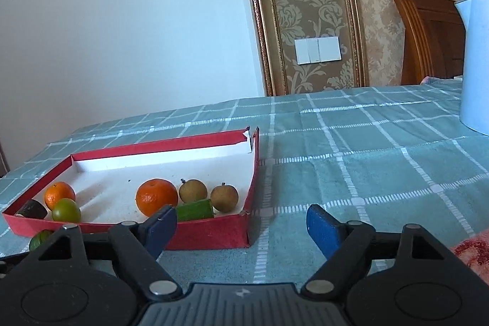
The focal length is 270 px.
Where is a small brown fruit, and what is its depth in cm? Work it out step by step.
Location: (223, 196)
Edge pixels: (211, 193), (236, 203)
Span in pixels = √((236 − 211)² + (203 − 193)²) = 27 px
Real span ≈ 2.6 cm
Depth = focal length × real span ÷ span in pixels = 270 × 2.6 ÷ 27 = 26.0 cm
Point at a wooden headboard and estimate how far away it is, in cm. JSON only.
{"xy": [433, 51], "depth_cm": 85.9}
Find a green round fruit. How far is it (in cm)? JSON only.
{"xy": [67, 210], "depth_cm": 23.9}
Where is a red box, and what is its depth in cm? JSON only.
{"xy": [213, 157], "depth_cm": 37.1}
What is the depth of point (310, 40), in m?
0.860
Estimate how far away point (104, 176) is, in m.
0.368
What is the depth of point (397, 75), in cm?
100.8
